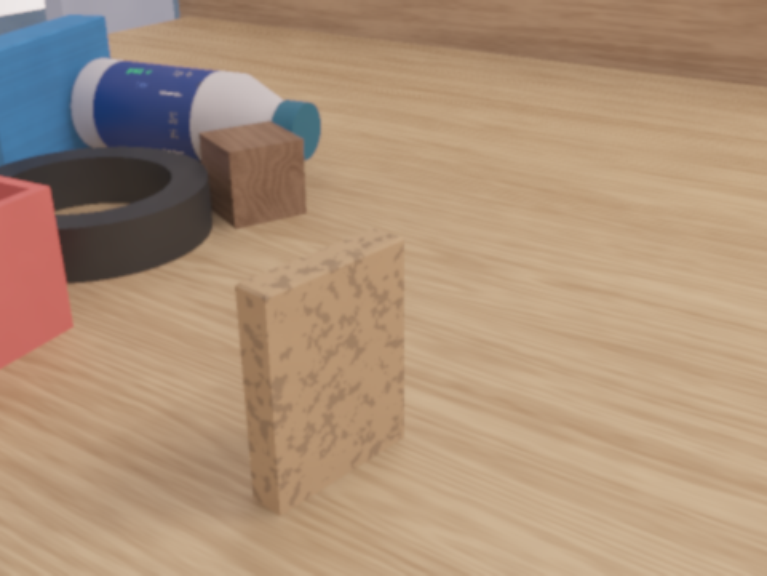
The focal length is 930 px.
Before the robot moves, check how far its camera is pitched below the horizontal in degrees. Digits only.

26

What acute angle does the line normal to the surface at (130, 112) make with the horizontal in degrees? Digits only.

13

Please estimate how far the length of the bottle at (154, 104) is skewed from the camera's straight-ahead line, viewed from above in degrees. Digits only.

64

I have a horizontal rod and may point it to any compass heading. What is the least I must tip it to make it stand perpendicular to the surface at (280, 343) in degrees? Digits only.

0

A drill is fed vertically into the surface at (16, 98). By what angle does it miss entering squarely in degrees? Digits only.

90

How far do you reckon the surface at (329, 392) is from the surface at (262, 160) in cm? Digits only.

20

